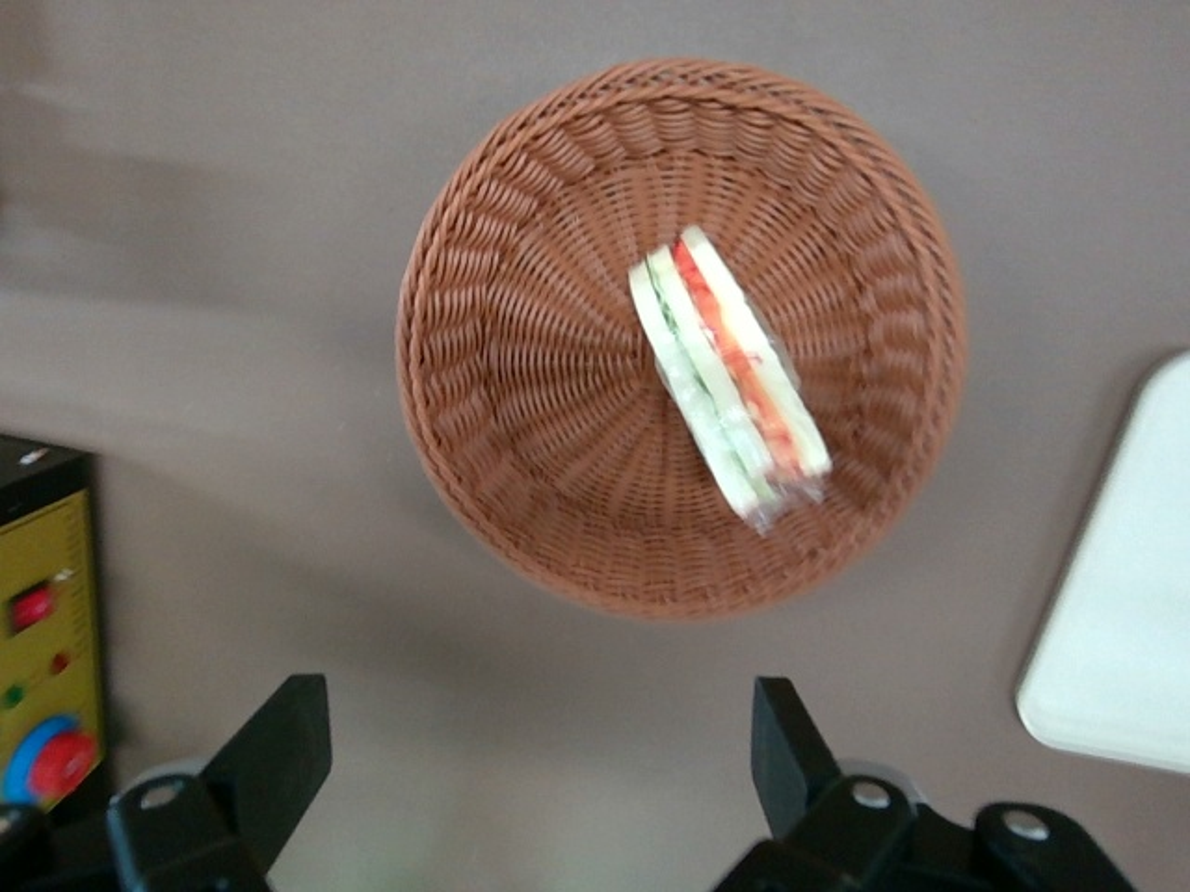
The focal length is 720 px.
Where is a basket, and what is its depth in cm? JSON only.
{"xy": [502, 391], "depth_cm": 43.4}
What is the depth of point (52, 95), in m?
0.42
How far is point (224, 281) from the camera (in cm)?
44.3
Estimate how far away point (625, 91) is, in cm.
33.4
